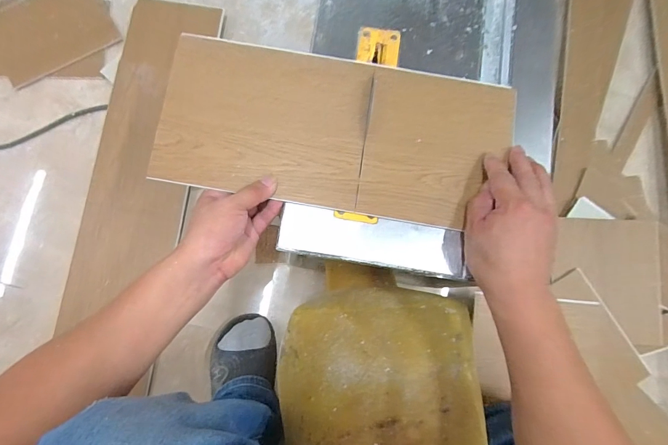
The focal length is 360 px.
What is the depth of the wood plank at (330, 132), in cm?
41.5
